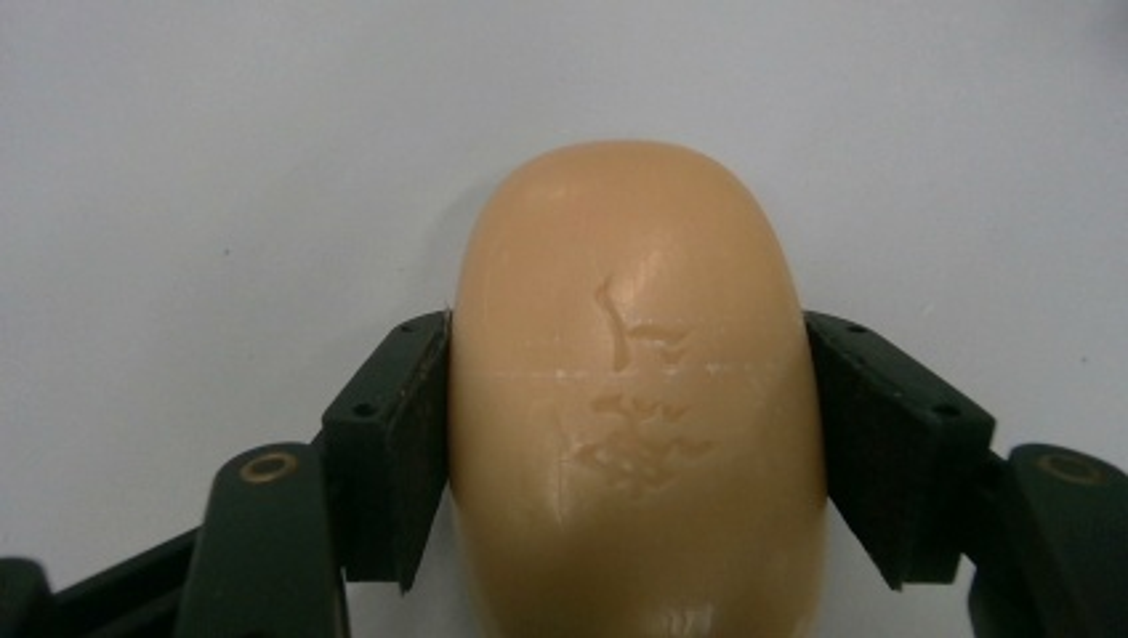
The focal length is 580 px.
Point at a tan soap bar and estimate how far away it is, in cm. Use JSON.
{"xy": [639, 485], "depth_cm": 7.0}
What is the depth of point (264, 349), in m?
0.112
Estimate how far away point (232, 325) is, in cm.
11.3
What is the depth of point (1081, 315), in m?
0.114
